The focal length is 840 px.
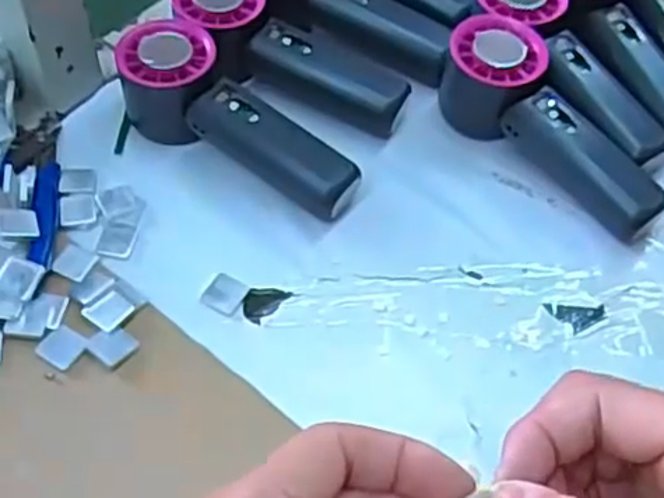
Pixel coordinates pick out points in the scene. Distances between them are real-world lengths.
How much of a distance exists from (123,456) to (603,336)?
0.255 m

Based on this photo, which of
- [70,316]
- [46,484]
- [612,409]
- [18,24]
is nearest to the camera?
[612,409]

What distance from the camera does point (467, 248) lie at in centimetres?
47.7

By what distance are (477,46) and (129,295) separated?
24.8cm

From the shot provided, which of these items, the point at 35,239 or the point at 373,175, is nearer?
the point at 35,239

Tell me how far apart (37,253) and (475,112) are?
27.0 centimetres

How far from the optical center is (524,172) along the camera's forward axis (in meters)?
0.515

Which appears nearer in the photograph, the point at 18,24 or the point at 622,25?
the point at 18,24

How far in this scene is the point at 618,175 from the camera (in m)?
0.479

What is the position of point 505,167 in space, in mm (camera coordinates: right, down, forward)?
(106, -50, 516)

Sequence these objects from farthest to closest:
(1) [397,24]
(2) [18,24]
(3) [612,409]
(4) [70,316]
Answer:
(1) [397,24] → (2) [18,24] → (4) [70,316] → (3) [612,409]

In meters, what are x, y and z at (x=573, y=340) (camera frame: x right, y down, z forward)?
(0.128, 0.049, 0.445)

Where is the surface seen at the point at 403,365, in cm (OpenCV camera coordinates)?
(3.7, 6.0, 42.9)

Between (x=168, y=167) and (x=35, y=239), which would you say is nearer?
(x=35, y=239)

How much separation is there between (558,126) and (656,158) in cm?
7.4

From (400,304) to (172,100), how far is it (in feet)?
0.581

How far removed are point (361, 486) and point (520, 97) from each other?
0.308 m

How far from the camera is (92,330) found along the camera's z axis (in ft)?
1.389

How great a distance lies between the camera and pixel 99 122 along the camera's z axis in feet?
1.707

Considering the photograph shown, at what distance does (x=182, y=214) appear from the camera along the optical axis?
1.580ft

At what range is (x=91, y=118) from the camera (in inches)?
20.47

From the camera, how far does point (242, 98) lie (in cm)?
48.0

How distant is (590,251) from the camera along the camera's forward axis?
483mm
